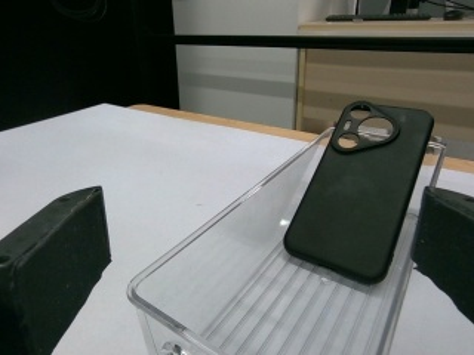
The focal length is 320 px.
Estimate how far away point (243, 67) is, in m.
1.65
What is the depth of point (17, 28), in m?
1.23
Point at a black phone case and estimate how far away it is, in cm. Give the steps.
Position in the image: (342, 231)
Edges: (316, 171), (407, 201)
Span in pixels = √((407 - 316)² + (201 - 171)²) = 96 px
Real span ≈ 7.3 cm
Depth = focal length · real span / span in pixels = 320 · 7.3 / 96 = 24.3 cm
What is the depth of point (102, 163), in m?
0.44
